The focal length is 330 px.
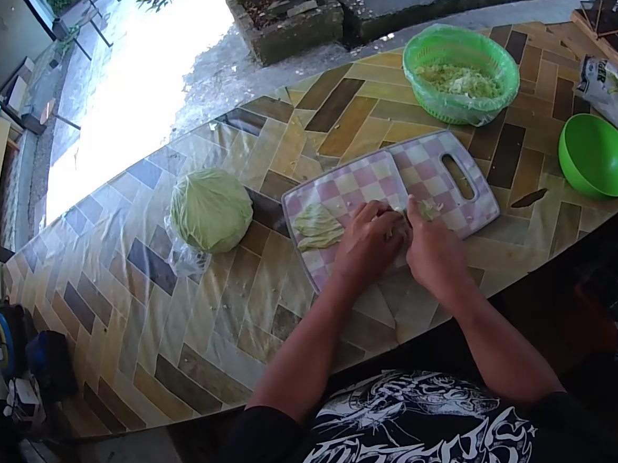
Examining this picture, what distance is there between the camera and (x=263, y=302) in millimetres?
554

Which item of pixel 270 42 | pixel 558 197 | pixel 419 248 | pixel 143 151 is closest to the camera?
pixel 419 248

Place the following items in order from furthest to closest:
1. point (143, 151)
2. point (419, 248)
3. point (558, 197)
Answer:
point (143, 151) > point (558, 197) > point (419, 248)

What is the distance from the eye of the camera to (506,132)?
564 millimetres

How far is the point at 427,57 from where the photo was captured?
589mm

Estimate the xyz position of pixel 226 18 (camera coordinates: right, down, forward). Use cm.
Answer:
(-90.3, -200.5, 258.2)

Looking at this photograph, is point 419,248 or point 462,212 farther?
point 462,212

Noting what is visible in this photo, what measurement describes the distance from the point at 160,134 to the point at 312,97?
6.372 feet

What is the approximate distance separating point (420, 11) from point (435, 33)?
2.212 metres

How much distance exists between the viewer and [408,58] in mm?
524

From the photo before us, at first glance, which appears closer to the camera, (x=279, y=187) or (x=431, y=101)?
(x=431, y=101)

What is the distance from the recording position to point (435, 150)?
0.564 metres

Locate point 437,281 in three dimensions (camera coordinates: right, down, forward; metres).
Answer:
(0.173, 0.071, 0.416)

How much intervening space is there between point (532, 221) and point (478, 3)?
277.0 centimetres

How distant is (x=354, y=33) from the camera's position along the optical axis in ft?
7.456

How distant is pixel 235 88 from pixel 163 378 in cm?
209.9

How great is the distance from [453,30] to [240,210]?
0.551 meters

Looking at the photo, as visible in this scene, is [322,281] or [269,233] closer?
[322,281]

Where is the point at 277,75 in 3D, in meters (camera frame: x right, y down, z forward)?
(-0.268, -1.105, 2.149)

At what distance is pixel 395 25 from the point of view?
2.118 meters

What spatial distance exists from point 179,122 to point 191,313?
6.693 ft

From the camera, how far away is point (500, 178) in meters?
0.533

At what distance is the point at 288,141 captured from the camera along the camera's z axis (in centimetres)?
65.3
